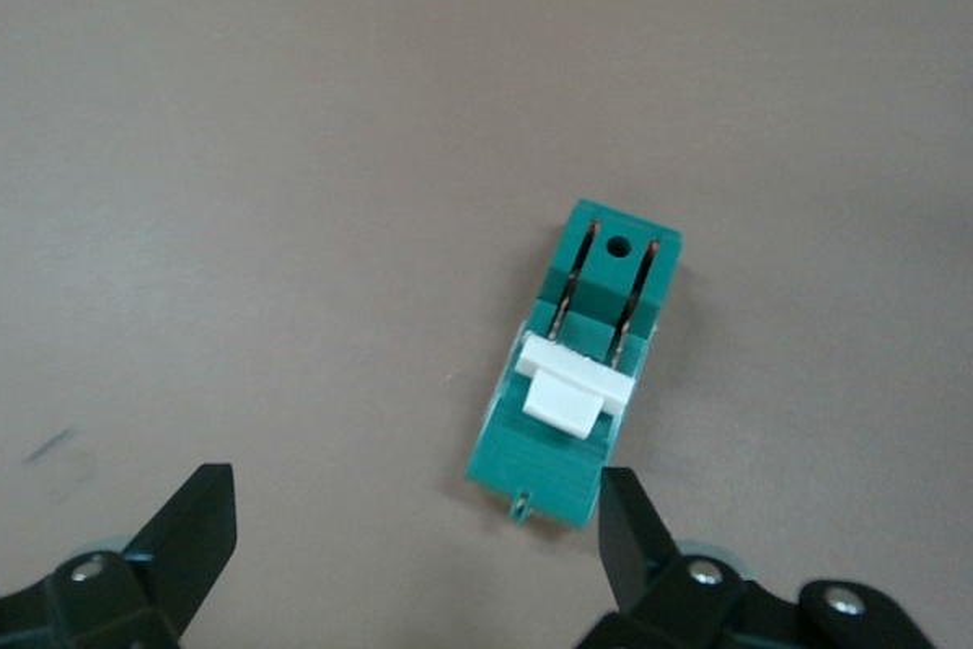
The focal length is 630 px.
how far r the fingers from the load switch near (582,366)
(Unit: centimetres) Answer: 7.2
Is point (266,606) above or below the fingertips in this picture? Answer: below
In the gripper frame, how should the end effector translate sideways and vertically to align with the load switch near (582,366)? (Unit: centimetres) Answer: 5.1 to the right; 2.5 up
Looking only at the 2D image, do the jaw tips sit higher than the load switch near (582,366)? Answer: no
